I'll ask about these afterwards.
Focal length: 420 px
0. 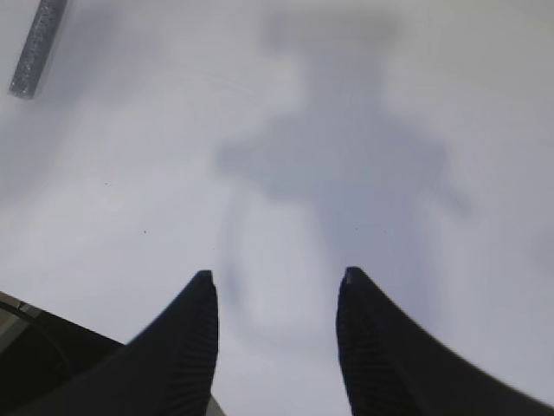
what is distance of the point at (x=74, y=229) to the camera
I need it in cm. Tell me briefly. 32.2 cm from the camera.
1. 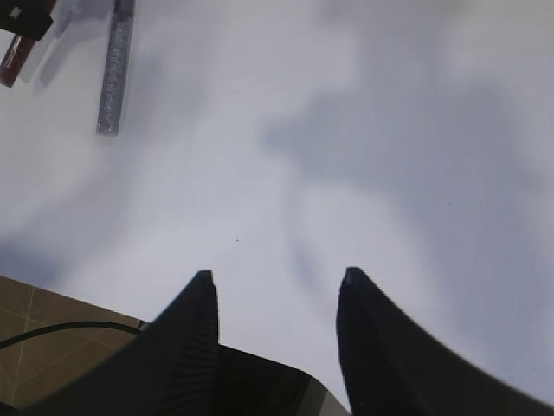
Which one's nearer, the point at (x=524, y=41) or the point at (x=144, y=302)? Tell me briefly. It's the point at (x=524, y=41).
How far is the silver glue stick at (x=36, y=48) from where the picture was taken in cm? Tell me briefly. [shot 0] Roughly 32.5 cm.
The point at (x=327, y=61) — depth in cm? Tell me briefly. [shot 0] Roughly 32.9 cm.
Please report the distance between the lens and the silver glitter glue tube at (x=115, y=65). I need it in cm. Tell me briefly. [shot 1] Somewhere near 35.2 cm.
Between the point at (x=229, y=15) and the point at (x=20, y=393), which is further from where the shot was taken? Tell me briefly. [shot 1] It would be the point at (x=20, y=393).
